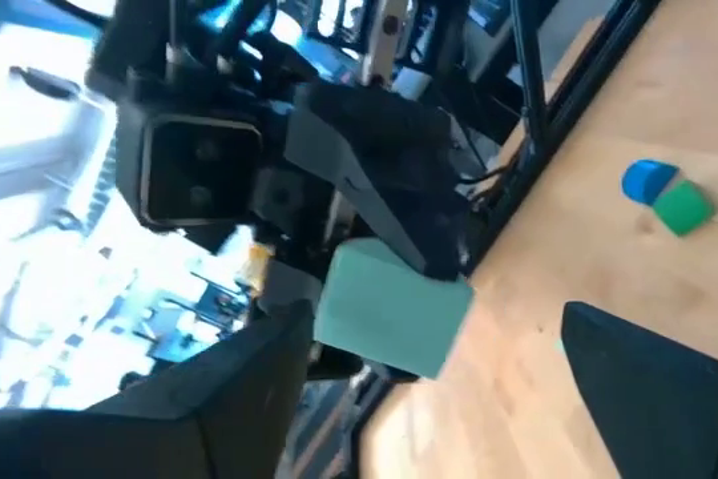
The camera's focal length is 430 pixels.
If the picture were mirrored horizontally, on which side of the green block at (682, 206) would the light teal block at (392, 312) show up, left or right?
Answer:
right
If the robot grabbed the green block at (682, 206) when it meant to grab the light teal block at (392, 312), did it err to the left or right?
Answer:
right
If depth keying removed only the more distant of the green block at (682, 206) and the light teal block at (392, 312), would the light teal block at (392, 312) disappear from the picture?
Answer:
no
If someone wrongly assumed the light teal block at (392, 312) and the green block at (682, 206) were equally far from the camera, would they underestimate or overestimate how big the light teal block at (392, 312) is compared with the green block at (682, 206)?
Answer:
overestimate
